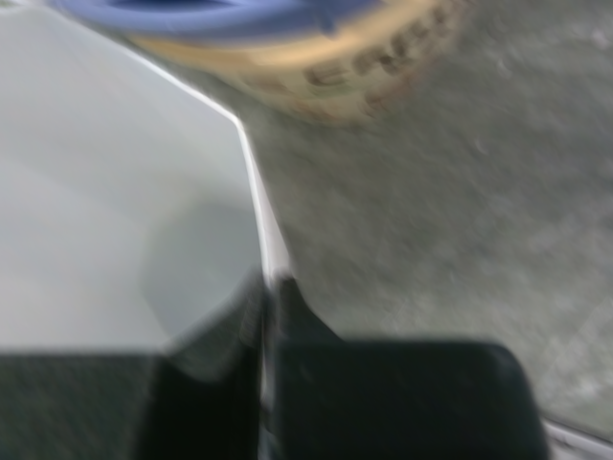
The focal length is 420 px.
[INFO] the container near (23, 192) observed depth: 8.9 inches
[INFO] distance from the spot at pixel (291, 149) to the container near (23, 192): 9.4 inches
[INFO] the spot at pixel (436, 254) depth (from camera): 15.2 inches
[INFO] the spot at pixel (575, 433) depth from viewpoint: 14.7 inches
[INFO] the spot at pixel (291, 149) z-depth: 16.0 inches
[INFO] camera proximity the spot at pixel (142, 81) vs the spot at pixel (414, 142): the spot at pixel (142, 81)
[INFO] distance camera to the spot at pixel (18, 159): 8.4 inches
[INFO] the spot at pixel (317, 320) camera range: 3.8 inches
